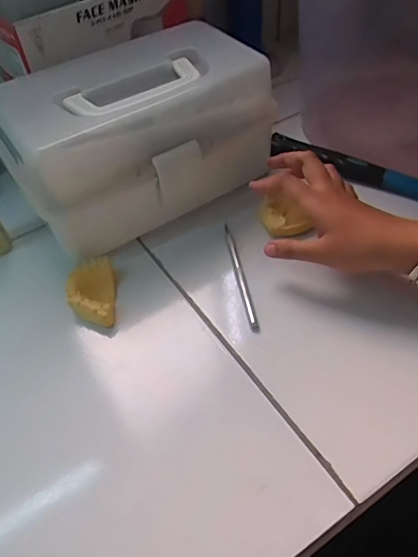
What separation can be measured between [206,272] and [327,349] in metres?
0.165

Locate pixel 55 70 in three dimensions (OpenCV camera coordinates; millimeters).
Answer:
(-148, -201, 459)

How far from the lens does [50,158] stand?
39.5cm

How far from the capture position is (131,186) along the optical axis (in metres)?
0.428

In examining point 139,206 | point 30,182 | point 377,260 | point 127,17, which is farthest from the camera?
point 127,17

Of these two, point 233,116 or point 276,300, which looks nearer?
point 276,300

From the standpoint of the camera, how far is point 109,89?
0.432 metres

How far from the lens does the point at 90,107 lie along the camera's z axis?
1.356 ft

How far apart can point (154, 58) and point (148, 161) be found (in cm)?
12.2

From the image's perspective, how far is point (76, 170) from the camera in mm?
405

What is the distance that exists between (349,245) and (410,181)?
15.9 cm

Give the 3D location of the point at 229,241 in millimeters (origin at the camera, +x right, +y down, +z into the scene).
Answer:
(22, -38, 470)

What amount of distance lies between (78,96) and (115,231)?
124mm

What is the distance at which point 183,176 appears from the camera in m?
0.458

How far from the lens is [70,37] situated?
46.9cm

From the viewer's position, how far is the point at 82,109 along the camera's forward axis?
41.2 cm

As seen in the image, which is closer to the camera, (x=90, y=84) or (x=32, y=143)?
(x=32, y=143)

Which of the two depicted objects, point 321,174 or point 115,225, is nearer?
point 321,174

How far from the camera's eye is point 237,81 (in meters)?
0.454

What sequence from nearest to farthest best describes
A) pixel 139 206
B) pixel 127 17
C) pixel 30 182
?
pixel 30 182 < pixel 139 206 < pixel 127 17

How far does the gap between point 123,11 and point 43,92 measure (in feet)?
0.457

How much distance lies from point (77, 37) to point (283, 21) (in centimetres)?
41.0

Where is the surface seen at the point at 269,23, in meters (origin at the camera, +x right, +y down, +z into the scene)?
(0.102, -0.424, 0.785)
